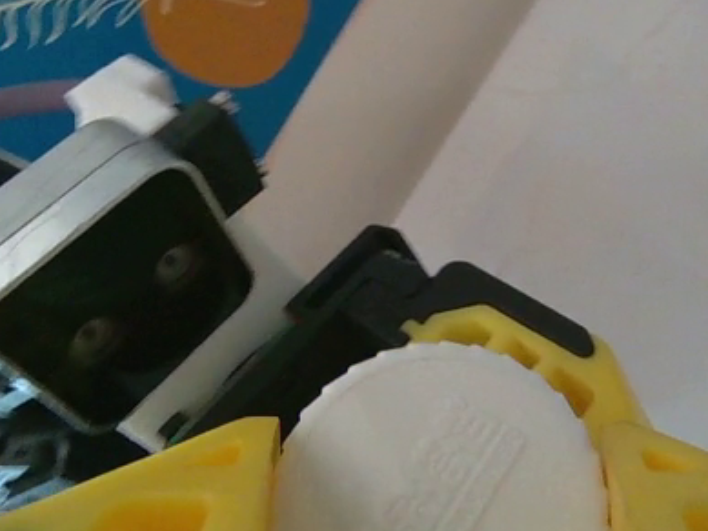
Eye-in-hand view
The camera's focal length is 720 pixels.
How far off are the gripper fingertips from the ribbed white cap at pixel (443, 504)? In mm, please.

13 millimetres

